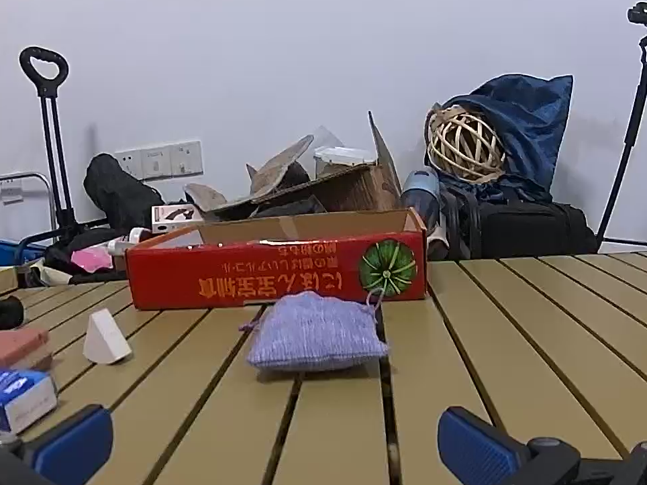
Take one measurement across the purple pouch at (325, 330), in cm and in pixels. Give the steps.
Physical size ≈ 8.8 cm
Opposite edges: (253, 335), (376, 327)
Apparent size = √((376 - 253)² + (335 - 327)²) = 123 px
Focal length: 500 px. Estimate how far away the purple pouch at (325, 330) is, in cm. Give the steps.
Depth = focal length · physical size / apparent size = 500 · 8.8 / 123 = 35.8 cm
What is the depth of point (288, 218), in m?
0.713
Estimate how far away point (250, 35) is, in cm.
115.9
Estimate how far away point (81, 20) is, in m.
1.203
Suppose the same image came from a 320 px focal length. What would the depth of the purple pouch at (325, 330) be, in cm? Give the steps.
Depth = focal length · physical size / apparent size = 320 · 8.8 / 123 = 22.9 cm
